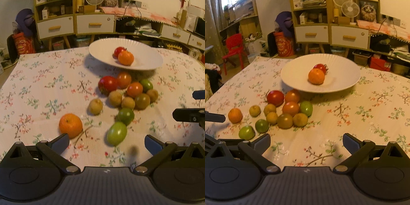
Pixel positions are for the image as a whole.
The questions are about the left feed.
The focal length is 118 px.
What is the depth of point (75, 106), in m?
0.21
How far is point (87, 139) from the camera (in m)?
0.17
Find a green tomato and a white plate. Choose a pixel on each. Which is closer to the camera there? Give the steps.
Green tomato: at (117, 133), depth: about 16.0 cm
White plate: at (98, 47), depth: about 31.0 cm
Depths: 16.0 < 31.0
Closer: green tomato
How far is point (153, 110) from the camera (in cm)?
21.3
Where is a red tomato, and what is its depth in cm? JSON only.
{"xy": [119, 51], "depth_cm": 30.4}
